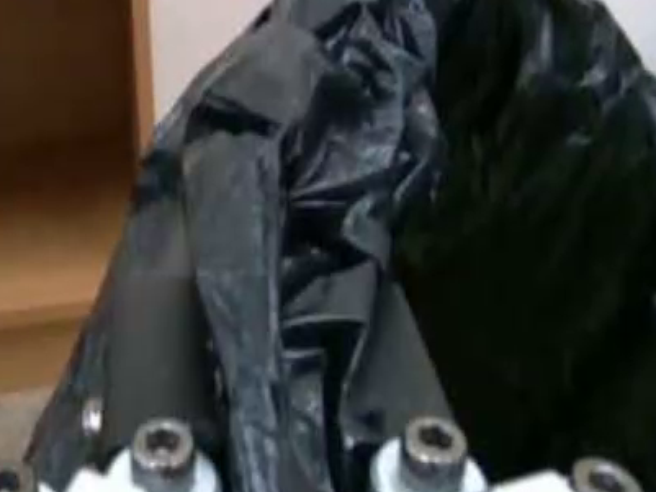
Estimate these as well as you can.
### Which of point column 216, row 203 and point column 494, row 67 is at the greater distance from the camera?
Point column 494, row 67.

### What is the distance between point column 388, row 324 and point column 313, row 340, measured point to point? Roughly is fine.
About 1 cm.

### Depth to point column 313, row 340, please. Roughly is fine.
About 11 cm.

